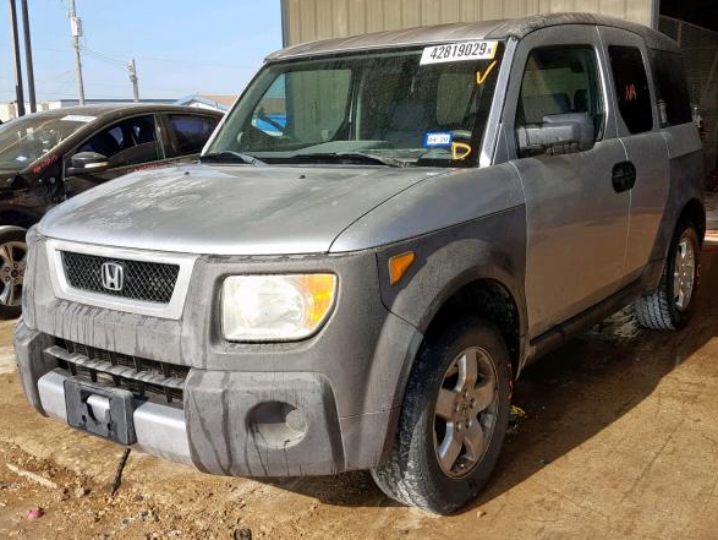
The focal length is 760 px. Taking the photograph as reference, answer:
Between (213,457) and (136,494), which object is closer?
(213,457)

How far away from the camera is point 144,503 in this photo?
3.12 metres

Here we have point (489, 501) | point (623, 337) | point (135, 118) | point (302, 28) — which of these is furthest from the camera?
point (302, 28)

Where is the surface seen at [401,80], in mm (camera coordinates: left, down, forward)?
(-200, -887, 3553)

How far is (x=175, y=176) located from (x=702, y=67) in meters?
11.8

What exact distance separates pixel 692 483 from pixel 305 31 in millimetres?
8093

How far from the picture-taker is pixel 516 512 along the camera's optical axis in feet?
9.66

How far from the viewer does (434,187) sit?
2.79 m

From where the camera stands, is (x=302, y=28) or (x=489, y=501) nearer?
(x=489, y=501)

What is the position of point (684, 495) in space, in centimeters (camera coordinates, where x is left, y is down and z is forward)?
(-130, 90, 304)

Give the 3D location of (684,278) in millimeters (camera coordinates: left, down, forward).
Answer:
(-2210, 58, 5175)

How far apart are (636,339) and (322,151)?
275cm

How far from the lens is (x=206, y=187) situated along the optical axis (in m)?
3.05

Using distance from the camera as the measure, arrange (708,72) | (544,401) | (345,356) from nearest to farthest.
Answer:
(345,356)
(544,401)
(708,72)

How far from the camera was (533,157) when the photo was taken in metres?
3.32

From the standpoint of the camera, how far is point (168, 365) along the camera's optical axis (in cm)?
254

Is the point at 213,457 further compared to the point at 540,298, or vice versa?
the point at 540,298

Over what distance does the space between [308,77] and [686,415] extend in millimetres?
2591

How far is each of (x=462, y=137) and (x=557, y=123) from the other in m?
0.40

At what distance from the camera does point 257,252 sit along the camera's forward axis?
2.40 meters

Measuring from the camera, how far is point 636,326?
210 inches

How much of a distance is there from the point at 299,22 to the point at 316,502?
803 cm

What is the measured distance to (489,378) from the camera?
303 centimetres
